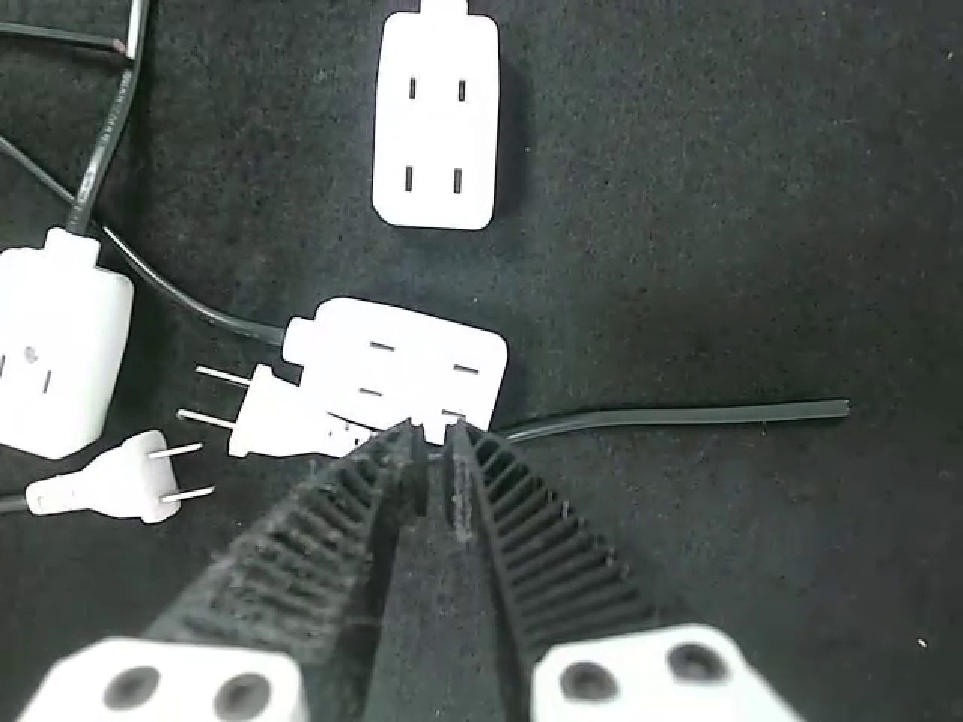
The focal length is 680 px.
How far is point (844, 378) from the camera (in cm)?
18.5
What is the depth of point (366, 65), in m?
0.18
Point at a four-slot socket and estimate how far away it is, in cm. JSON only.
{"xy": [435, 121], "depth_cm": 16.4}
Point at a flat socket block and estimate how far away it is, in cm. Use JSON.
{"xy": [404, 369], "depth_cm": 17.1}
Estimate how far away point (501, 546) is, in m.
0.10
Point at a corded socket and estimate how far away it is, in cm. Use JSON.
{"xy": [53, 360], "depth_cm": 17.2}
